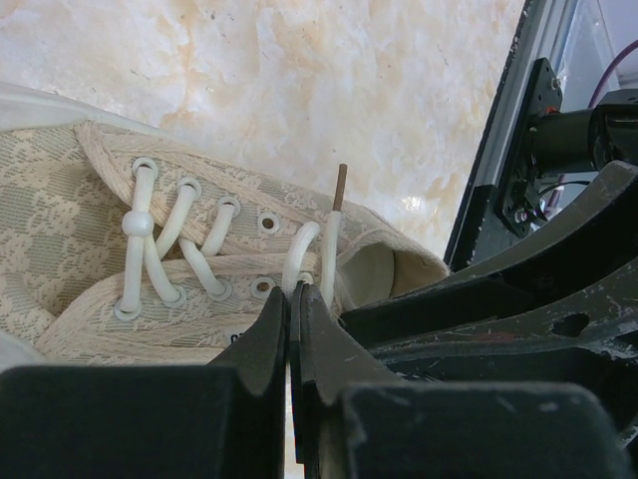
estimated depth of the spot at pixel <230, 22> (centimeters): 21.8
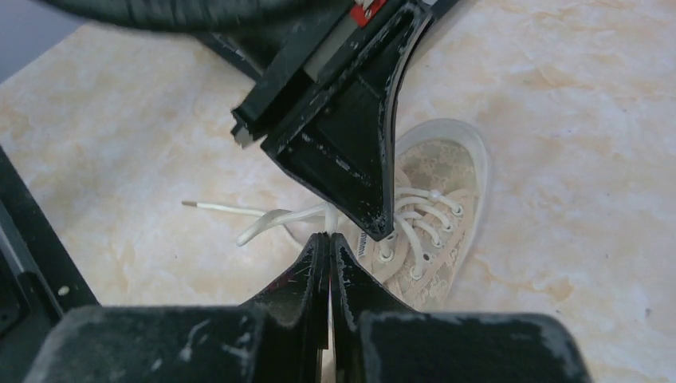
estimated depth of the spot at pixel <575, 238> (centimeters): 27.6
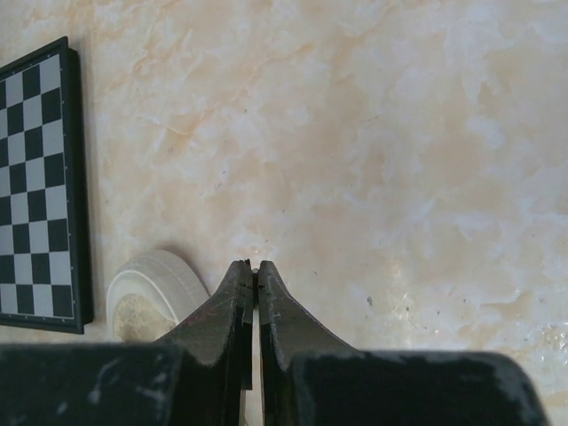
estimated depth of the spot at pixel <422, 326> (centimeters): 26.0
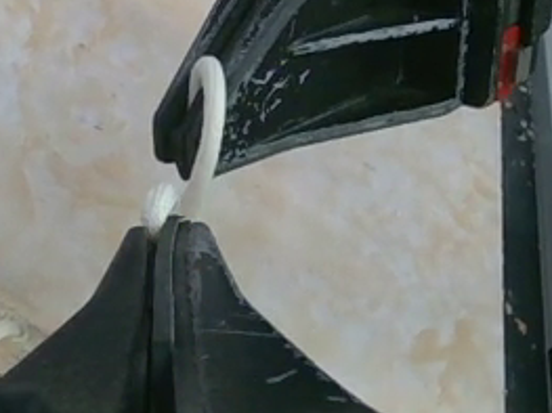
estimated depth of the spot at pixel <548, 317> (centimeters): 50.8
